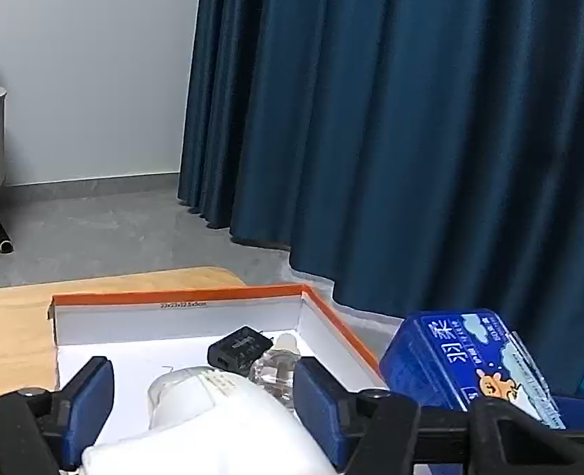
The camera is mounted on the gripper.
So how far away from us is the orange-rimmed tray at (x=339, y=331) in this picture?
Roughly 41.9cm from the viewpoint.
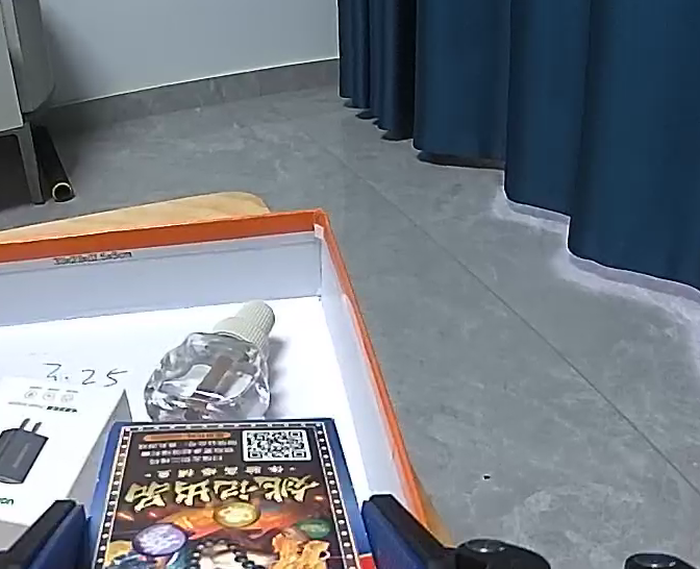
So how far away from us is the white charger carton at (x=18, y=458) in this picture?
Roughly 25.8cm from the viewpoint.
